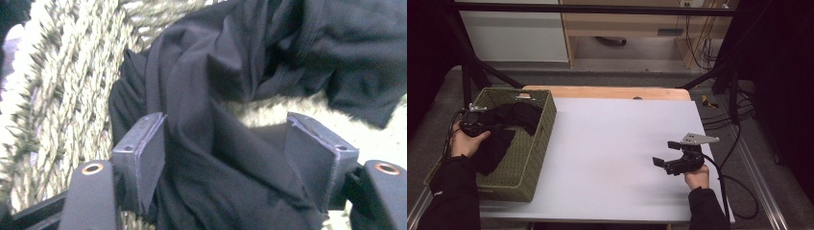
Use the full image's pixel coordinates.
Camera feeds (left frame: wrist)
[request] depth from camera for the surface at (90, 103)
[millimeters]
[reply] 109 millimeters.
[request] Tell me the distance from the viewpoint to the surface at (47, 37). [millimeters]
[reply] 91 millimeters.
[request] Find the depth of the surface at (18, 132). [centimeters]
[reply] 6.8 centimeters.
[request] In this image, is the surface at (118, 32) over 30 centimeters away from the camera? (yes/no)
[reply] No.
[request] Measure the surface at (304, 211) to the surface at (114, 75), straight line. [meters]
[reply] 0.154 meters.
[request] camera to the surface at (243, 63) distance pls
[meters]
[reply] 0.139 meters.
